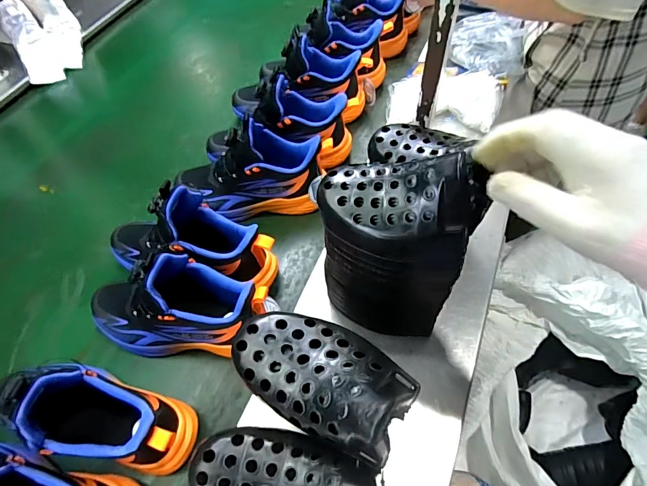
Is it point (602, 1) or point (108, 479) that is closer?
point (108, 479)

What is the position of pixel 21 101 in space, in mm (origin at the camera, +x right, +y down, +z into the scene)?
(-717, -332, 944)

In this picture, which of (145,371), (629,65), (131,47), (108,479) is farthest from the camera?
(131,47)

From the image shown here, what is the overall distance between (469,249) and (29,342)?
2.078 ft

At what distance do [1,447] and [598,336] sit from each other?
38.47 inches

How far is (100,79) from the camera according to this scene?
43.50 inches

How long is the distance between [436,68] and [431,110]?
0.190 feet

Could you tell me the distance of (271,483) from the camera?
0.269 m

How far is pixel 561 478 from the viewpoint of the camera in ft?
2.340

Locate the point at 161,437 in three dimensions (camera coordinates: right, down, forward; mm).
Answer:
(-150, 181, 345)

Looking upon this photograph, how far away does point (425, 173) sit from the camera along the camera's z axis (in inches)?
12.90

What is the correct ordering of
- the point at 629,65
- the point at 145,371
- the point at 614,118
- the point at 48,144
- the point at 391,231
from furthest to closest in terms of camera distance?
the point at 48,144 → the point at 614,118 → the point at 629,65 → the point at 145,371 → the point at 391,231

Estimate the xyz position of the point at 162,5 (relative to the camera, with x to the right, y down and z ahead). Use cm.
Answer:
(-48.1, -70.2, 120.8)

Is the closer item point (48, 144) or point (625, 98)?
point (625, 98)

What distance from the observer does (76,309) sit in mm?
565

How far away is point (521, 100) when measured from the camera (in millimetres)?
864

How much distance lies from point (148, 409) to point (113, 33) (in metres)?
1.162

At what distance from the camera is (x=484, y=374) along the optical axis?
690 millimetres

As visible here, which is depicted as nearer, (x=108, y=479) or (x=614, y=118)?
(x=108, y=479)

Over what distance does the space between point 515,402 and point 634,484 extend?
0.734 ft

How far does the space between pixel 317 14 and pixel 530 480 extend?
2.953 feet

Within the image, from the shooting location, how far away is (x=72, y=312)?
0.563 metres

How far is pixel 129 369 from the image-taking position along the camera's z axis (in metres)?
0.511
